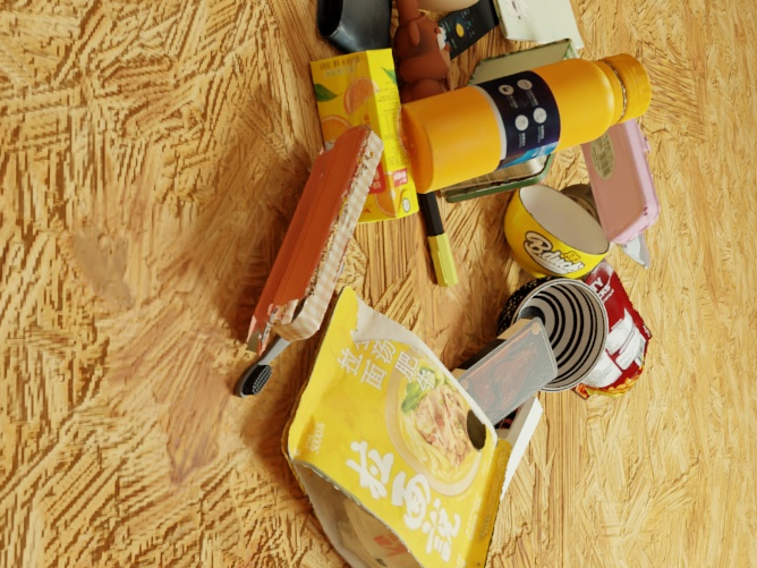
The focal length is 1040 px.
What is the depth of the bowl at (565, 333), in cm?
109.6
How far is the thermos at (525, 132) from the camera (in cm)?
90.2
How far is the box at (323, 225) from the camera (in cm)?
74.3
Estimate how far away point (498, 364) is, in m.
1.001
